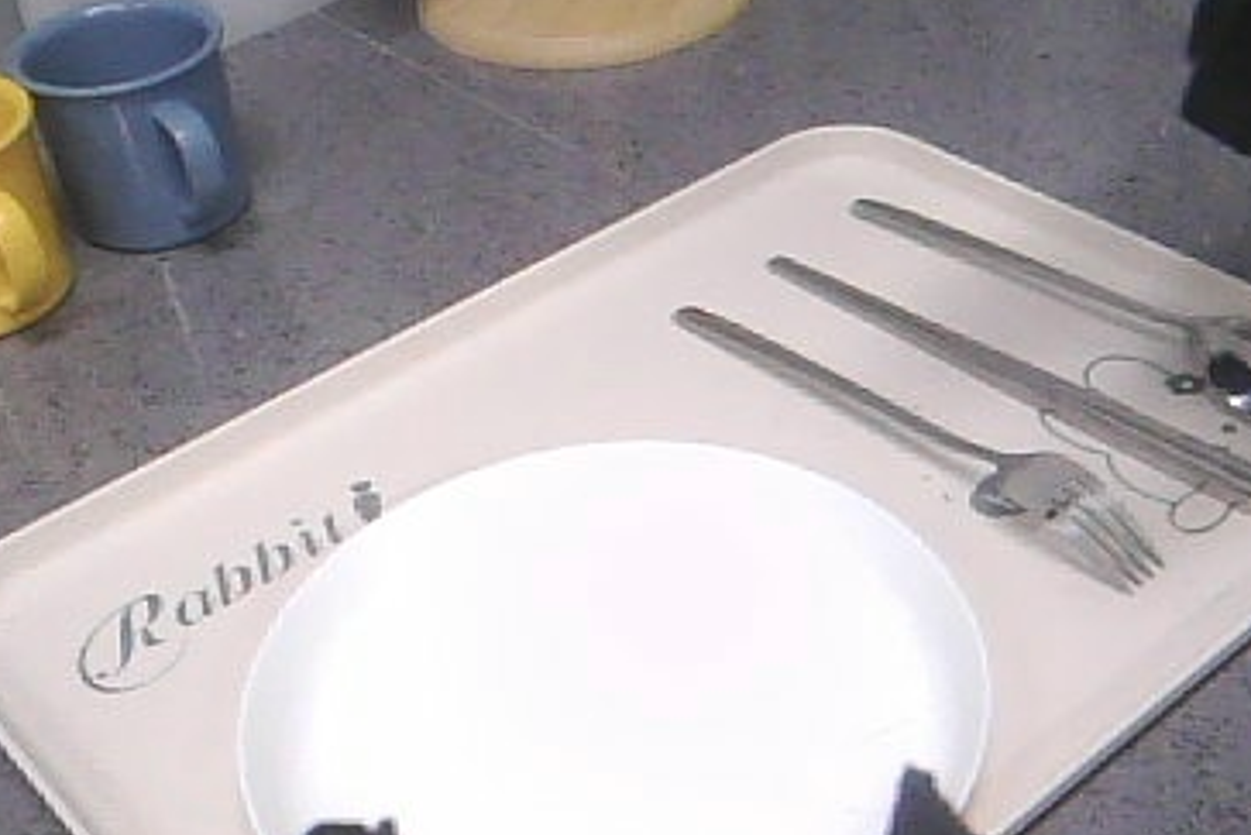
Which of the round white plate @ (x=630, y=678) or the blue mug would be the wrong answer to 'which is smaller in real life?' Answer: The round white plate
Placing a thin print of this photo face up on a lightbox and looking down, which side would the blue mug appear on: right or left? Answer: Left
